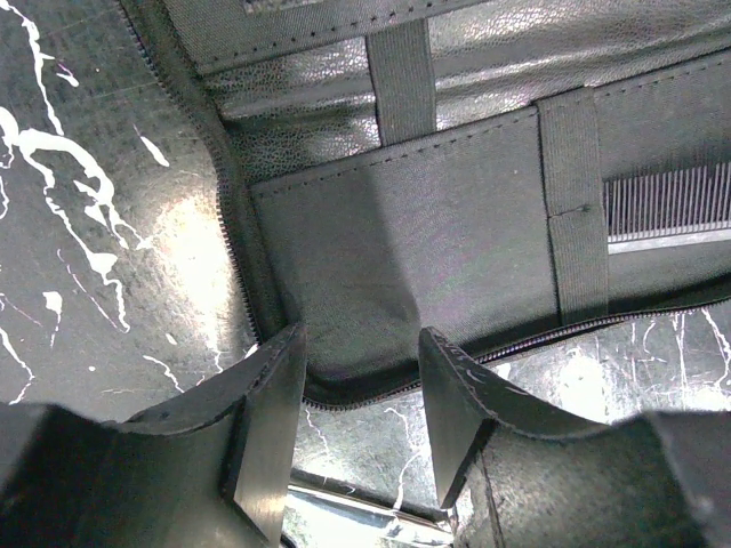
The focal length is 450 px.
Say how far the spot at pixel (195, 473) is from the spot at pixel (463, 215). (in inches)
4.5 inches.
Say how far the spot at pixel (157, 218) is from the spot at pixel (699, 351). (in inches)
8.8 inches.
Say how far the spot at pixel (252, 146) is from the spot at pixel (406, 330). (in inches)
3.1 inches.
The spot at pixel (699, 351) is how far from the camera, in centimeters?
19.1 centimeters.
